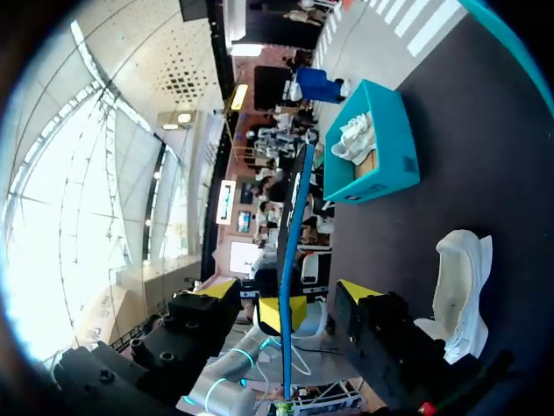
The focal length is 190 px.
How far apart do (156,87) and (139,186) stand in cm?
344.5

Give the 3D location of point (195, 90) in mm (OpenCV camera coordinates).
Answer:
(-2986, -4182, 5165)

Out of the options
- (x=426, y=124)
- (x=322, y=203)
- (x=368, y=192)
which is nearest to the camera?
(x=426, y=124)

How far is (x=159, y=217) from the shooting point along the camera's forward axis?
17.242ft

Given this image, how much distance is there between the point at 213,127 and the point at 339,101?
5.561 m

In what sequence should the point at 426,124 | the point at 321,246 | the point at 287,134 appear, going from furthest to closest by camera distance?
the point at 287,134 > the point at 321,246 > the point at 426,124

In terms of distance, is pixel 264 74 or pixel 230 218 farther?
pixel 230 218

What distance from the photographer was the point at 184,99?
5228 millimetres

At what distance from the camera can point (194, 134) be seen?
594.1 centimetres

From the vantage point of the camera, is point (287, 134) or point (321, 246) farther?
point (287, 134)

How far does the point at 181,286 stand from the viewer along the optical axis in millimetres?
5885

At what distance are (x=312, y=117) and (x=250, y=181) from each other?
12.264ft

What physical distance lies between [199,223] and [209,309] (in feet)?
25.205

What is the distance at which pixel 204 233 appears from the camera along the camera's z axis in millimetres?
7226

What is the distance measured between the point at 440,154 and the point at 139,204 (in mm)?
6141

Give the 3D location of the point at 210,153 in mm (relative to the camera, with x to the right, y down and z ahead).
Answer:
(-2718, -2240, 6993)

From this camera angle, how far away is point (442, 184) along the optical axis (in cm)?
28.0

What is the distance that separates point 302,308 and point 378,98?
1.674ft

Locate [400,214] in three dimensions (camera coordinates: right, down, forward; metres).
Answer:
(0.339, 0.016, 0.429)

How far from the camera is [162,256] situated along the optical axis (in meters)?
5.341

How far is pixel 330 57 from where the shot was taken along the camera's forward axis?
3224 millimetres

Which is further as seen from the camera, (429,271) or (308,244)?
(308,244)

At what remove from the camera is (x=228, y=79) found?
18.103ft
